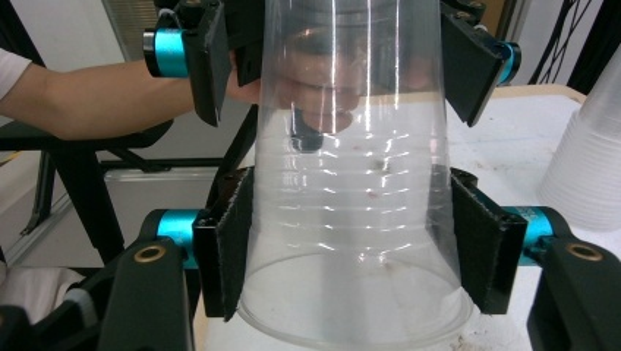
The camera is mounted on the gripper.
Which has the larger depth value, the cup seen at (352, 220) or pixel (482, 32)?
pixel (482, 32)
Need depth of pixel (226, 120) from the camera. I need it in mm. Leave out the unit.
2074
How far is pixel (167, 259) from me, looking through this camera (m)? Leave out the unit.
0.060
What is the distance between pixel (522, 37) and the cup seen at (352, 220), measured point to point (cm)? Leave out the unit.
217.8
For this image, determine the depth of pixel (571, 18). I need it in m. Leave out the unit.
1.050
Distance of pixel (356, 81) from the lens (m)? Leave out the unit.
0.074
